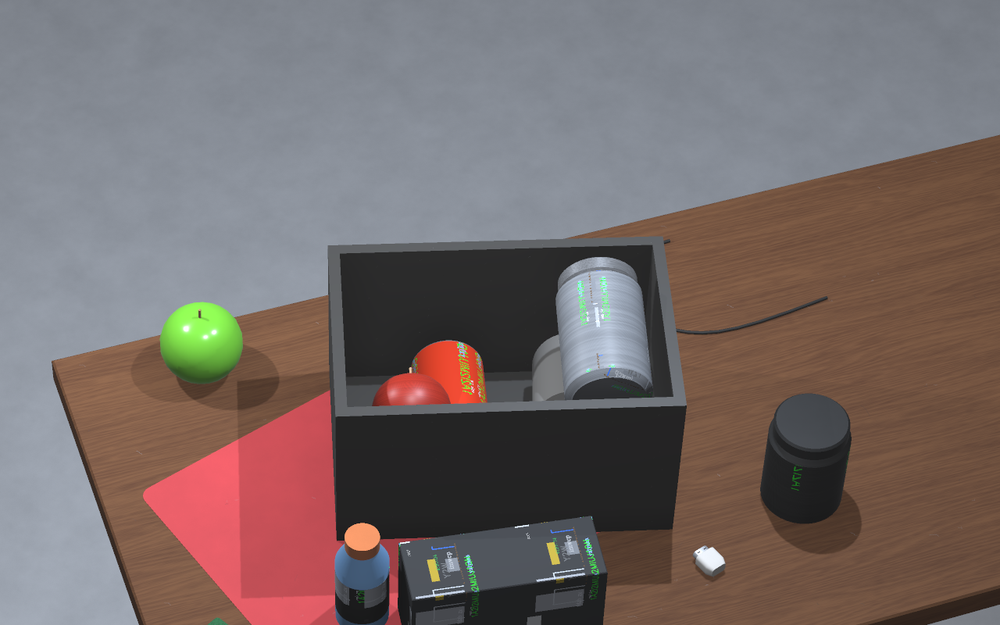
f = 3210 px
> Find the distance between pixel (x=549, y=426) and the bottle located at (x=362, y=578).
0.21 m
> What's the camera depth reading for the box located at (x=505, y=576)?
2.71 m
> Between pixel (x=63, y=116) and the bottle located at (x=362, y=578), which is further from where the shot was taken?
pixel (x=63, y=116)
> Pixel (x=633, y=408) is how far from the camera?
2.74 m
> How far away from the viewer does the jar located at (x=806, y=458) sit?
2.81 m
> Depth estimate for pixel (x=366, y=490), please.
2.80 m
